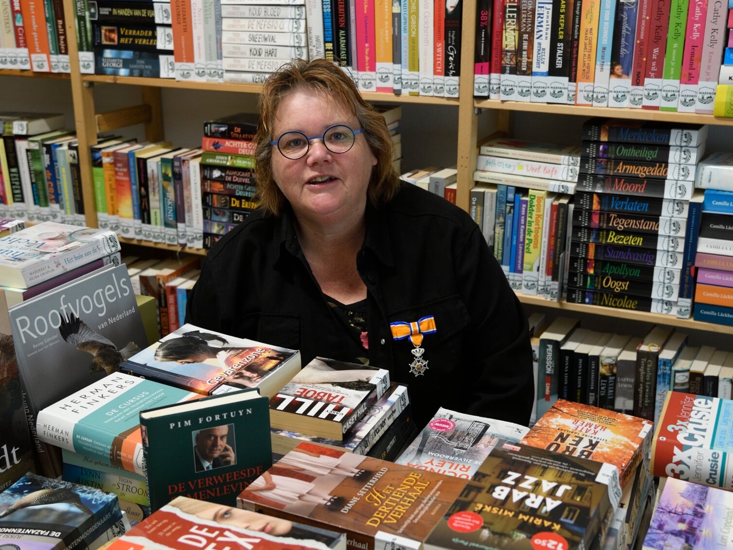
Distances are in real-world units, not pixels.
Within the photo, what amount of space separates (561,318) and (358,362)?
1028 millimetres

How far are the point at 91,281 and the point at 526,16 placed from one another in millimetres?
1357

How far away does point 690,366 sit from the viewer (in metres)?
2.18

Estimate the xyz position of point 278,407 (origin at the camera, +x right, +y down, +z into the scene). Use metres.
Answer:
(-0.13, 0.20, 1.15)

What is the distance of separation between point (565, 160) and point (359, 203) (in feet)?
2.56

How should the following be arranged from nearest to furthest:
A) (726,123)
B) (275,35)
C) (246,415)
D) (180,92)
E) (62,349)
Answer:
(246,415) → (62,349) → (726,123) → (275,35) → (180,92)

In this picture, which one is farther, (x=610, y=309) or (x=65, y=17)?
(x=65, y=17)

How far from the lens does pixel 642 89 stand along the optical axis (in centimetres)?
203

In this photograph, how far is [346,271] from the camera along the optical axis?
178cm

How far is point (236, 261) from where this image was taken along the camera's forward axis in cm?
176

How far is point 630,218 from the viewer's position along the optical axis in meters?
2.15

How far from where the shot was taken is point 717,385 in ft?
7.02

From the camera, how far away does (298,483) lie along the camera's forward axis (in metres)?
0.99

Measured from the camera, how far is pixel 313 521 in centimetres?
92

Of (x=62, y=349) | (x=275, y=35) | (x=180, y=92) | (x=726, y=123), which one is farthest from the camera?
(x=180, y=92)

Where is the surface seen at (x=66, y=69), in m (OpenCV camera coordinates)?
(-1.06, -0.73, 2.79)

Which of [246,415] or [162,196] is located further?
[162,196]

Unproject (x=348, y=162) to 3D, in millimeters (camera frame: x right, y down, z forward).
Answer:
(-37, -237, 1638)

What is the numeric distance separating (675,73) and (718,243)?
1.55 ft

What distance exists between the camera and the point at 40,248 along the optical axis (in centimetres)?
146

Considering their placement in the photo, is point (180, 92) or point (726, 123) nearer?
point (726, 123)

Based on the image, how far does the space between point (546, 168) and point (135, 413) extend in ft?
4.86

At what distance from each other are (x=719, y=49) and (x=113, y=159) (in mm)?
2038
